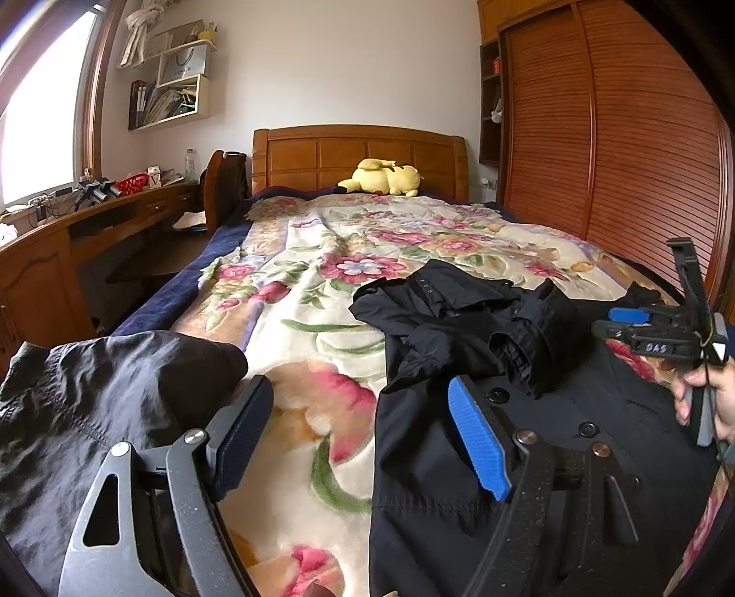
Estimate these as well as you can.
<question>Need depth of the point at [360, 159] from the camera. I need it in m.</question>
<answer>1.666 metres.</answer>
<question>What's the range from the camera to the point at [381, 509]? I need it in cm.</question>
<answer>16.3 centimetres.</answer>
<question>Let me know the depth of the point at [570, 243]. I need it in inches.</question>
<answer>31.2 inches.</answer>
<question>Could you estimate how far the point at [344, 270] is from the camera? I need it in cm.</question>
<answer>64.6 centimetres.</answer>
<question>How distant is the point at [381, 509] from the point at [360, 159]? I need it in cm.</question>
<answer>186.8 centimetres.</answer>
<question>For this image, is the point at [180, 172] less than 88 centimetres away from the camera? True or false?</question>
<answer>False.</answer>
